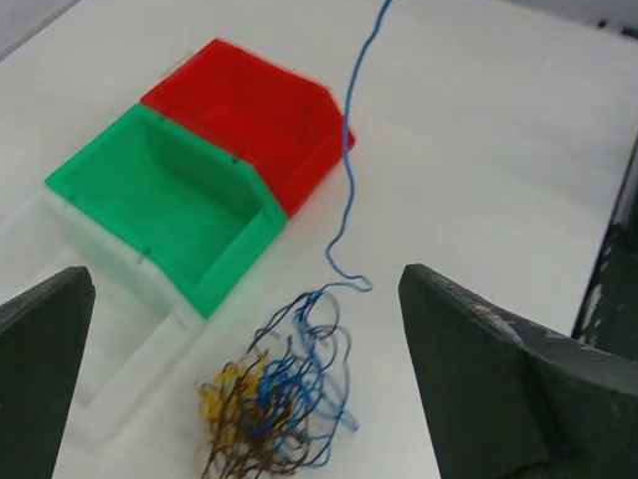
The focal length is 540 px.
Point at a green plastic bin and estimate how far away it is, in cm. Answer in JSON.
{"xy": [183, 201], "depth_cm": 54.1}
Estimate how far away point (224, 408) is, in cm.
39.0
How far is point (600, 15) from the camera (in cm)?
73.8
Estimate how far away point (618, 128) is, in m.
0.582
